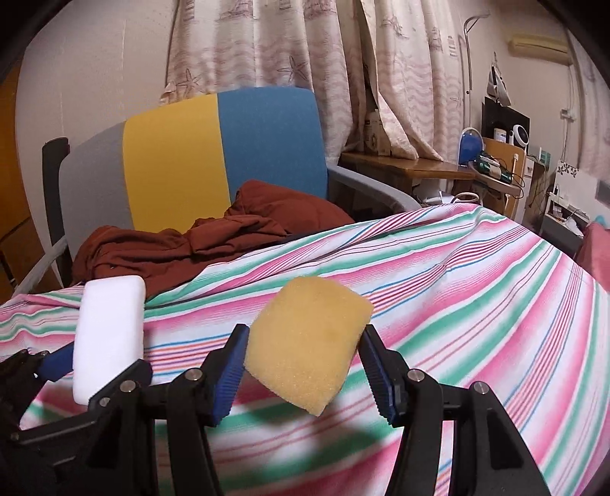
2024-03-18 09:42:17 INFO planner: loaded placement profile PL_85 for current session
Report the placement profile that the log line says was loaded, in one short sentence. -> The loaded placement profile is PL_85.
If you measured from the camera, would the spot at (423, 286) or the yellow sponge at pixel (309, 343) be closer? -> the yellow sponge at pixel (309, 343)
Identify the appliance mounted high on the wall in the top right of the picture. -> An air conditioner
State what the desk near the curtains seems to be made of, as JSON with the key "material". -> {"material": "wood"}
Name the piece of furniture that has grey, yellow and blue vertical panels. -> A chair
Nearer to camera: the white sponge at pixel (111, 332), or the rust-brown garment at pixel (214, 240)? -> the white sponge
